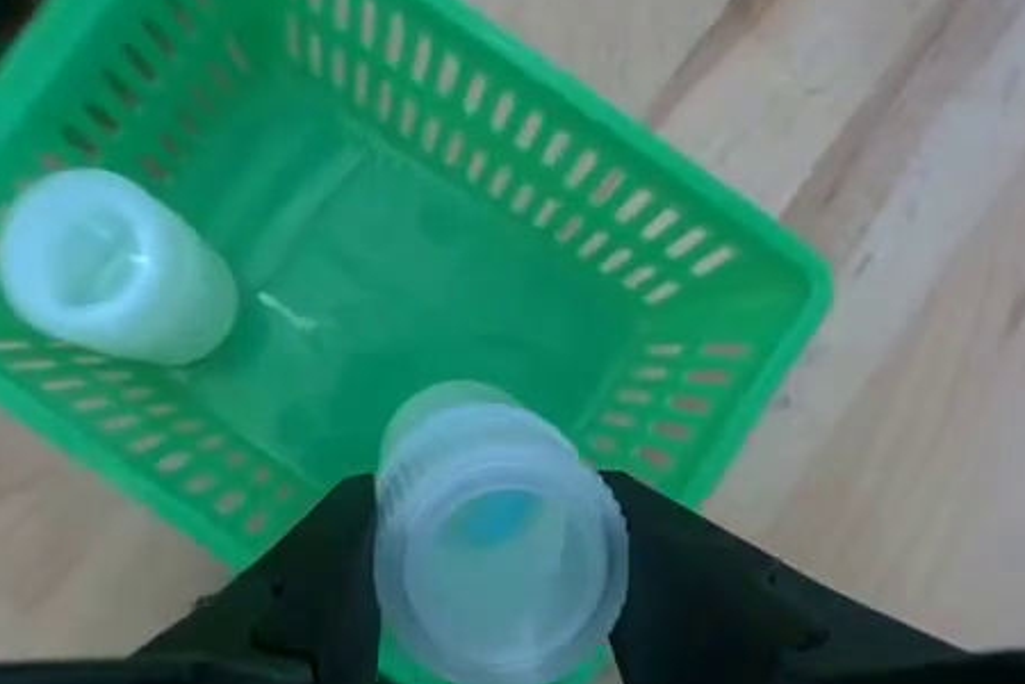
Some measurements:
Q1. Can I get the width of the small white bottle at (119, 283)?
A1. Roughly 3.1 cm.

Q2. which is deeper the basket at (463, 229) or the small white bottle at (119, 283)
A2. The basket.

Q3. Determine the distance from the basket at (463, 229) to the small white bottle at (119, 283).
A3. Roughly 9.6 cm.

